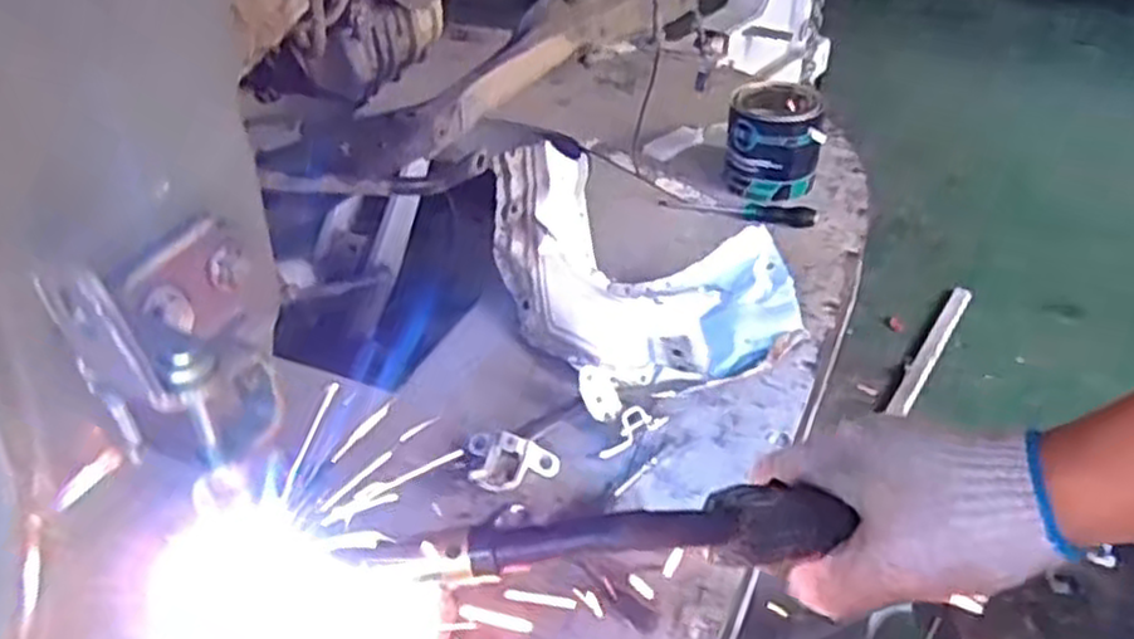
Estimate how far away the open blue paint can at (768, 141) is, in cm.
156.3
